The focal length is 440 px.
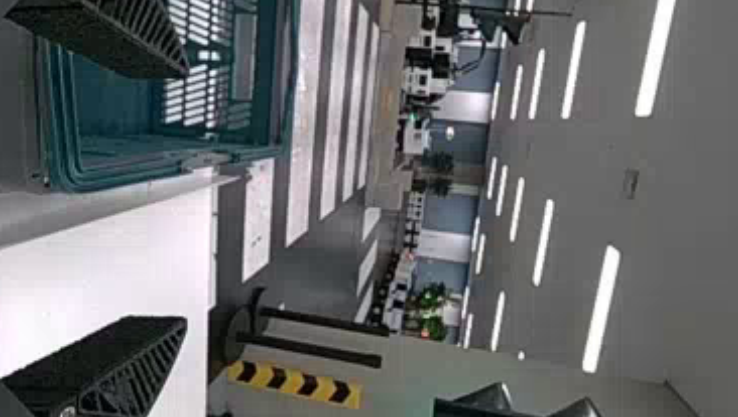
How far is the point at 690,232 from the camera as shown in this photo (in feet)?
9.451

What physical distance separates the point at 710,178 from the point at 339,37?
300.9 cm

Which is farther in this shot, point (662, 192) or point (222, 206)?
point (662, 192)

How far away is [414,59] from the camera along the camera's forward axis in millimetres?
8846

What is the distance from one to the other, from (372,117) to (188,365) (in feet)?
19.215

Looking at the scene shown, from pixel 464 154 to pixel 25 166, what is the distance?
43.131 feet

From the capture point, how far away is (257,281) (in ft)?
9.398

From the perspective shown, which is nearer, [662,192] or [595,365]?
[662,192]

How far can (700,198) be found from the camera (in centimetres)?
281.6

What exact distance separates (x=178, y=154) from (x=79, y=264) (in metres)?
0.197

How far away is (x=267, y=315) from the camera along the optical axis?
2.930 metres

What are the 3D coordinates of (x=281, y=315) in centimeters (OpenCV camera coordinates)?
(-58.7, 71.1, 290.5)

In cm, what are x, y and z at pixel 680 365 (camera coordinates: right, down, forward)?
(192.5, 97.5, 280.2)

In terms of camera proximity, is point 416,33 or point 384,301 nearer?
point 416,33

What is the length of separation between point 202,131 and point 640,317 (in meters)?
3.746

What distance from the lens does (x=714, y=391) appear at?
8.151ft

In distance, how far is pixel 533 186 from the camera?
7.466 m

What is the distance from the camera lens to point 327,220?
4.587m

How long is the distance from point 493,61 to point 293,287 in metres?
10.945

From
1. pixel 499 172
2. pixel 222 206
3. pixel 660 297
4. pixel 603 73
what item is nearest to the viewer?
pixel 222 206

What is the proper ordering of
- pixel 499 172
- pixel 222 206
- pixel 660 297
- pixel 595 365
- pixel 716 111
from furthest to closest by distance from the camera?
pixel 499 172 > pixel 595 365 > pixel 660 297 > pixel 716 111 > pixel 222 206

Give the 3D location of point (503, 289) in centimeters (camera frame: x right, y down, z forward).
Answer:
(262.4, 158.5, 876.4)

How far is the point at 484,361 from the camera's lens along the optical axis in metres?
2.984
